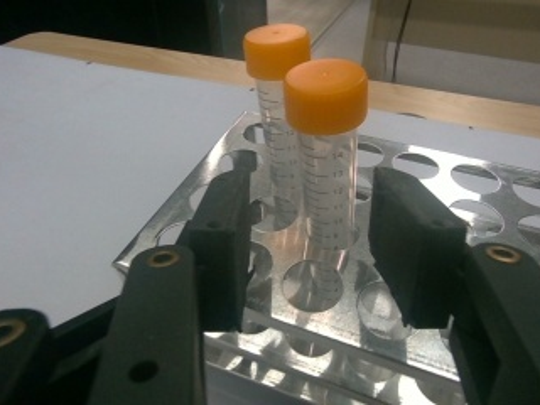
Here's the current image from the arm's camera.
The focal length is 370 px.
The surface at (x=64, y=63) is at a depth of 41.7 cm.
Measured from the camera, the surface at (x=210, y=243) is 7.7 cm away.
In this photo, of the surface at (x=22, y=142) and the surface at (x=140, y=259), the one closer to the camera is the surface at (x=140, y=259).
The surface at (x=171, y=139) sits 30.3 cm from the camera.
